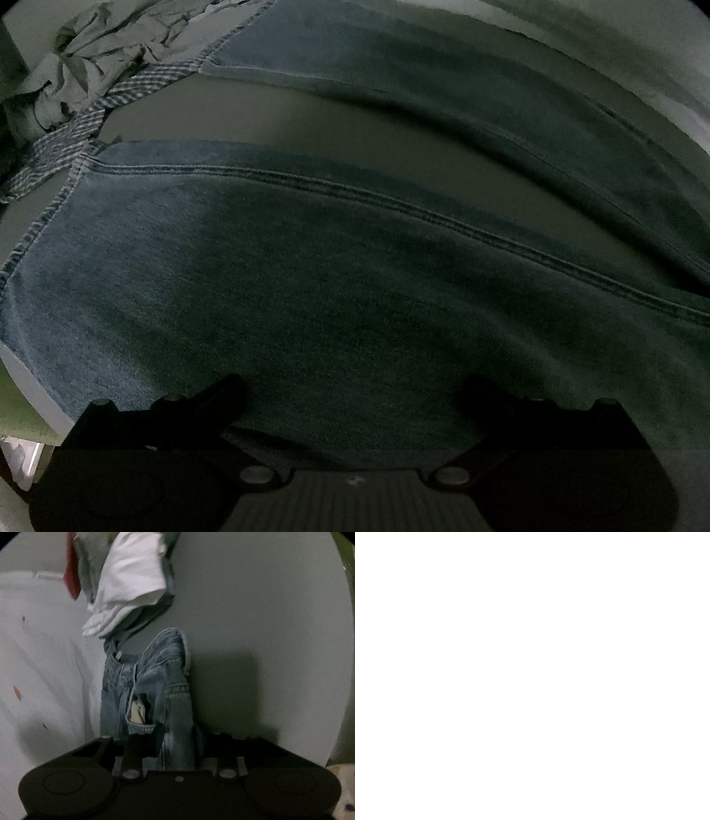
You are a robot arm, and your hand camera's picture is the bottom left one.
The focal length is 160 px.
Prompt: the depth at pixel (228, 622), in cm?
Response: 13.2 cm

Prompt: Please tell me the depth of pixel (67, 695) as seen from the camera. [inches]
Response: 22.8 in

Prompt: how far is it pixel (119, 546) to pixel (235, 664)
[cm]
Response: 19.5 cm

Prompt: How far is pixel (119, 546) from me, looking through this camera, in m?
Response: 0.146 m

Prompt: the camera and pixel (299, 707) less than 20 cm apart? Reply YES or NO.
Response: YES

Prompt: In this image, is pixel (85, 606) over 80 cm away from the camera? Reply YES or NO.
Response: NO

